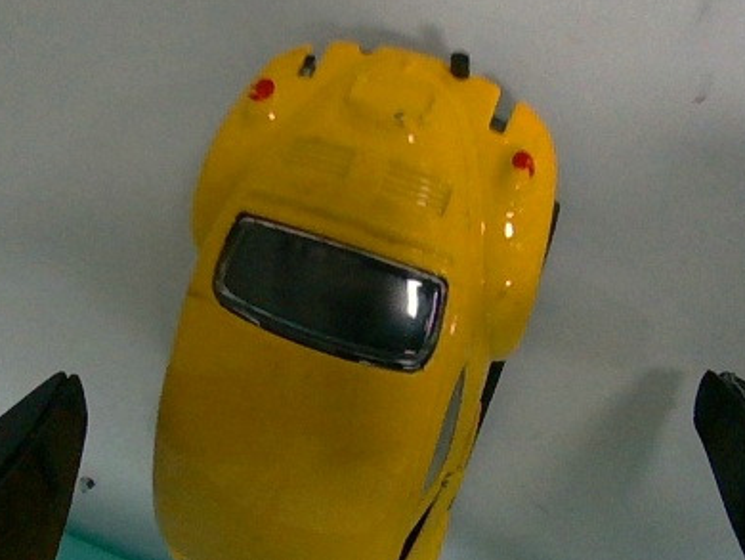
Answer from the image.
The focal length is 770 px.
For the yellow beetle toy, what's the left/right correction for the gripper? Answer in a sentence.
My estimate is 0.5 centimetres left.
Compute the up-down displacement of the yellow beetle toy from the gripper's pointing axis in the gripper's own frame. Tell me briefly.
About 1.9 centimetres up.
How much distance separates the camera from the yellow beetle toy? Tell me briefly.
Maybe 7.9 centimetres.
